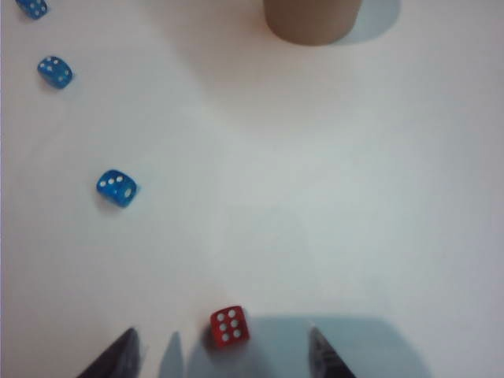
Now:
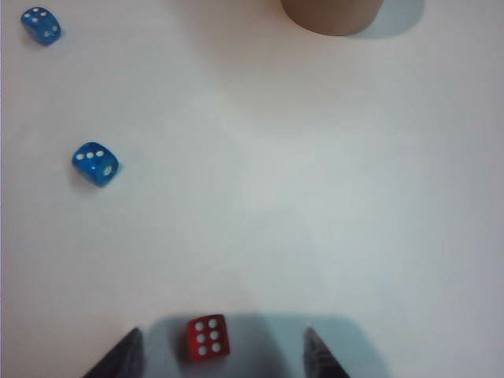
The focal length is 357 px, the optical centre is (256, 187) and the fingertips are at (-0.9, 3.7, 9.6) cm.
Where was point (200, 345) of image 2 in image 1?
[223, 333]
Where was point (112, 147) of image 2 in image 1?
[130, 172]
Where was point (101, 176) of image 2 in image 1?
[122, 198]
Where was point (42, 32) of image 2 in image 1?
[56, 77]
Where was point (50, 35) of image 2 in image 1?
[64, 79]
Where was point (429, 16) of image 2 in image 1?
[406, 14]
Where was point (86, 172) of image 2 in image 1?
[109, 196]
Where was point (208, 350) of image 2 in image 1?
[230, 336]
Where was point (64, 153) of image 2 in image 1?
[88, 181]
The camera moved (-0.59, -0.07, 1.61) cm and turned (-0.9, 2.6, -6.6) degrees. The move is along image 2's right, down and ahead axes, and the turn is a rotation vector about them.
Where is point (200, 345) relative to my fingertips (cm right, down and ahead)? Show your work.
Same point in image 1: (223, 333)
Lens distortion: small
With the camera's turn undone = (223, 333) rotated by (0.9, -2.6, 6.6) degrees = (191, 322)
Shift in y = 322 - 345 = -23 px
Pixels from centre = 322 - 187 = 135 px
Depth = (focal length * move down - pixels from centre * move ahead) / shift = (357 * (-0.07) - 135 * 1.61) / (-23) = (-24.99 - 217.35) / (-23) = -242.34 / (-23) = 10.5 cm
Right of the camera = (x - centre x) * depth / focal length = (200 - 256) * 10.5 / 357 = -1.6 cm
Down from the camera = (y - centre y) * depth / focal length = (345 - 187) * 10.5 / 357 = 4.6 cm
Offset = (right, down, depth) - fingertips = (-1.6, 4.6, 10.5) - (-0.9, 3.7, 9.6) = (-0.7, 0.9, 0.9) cm
Between the fingers? maybe
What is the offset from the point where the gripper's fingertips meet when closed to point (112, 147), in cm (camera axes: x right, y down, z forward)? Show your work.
Same point in image 1: (130, 172)
Lens distortion: small
With the camera's turn undone = (130, 172) rotated by (0.9, -2.6, 6.6) degrees = (114, 150)
Shift in y = 150 - 147 = 3 px, too small to triangulate
Depth by eye ≈ 14.5 cm
Right of the camera = (x - centre x) * depth / focal length = (112 - 256) * 14.5 / 357 = -5.8 cm
Down from the camera = (y - centre y) * depth / focal length = (147 - 187) * 14.5 / 357 = -1.6 cm
Offset = (right, down, depth) - fingertips = (-5.8, -1.6, 14.5) - (-0.9, 3.7, 9.6) = (-4.9, -5.3, 4.9) cm
Between the fingers? no
